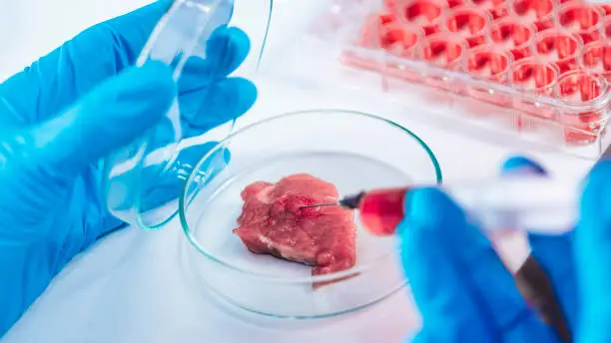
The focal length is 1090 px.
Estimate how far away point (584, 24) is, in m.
0.487
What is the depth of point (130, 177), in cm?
41.1
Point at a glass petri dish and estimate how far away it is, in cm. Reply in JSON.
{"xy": [276, 161], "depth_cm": 46.6}
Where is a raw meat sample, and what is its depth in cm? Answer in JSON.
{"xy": [298, 224], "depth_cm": 42.2}
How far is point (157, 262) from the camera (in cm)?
42.9
